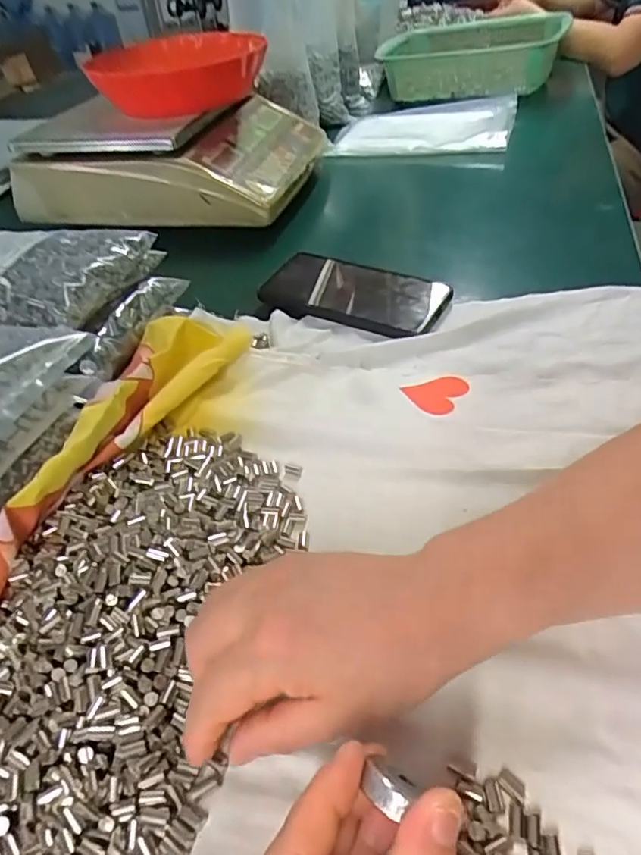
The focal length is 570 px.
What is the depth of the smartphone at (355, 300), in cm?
50.6
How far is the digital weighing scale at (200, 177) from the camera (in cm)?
72.1
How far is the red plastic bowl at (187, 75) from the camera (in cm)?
66.9
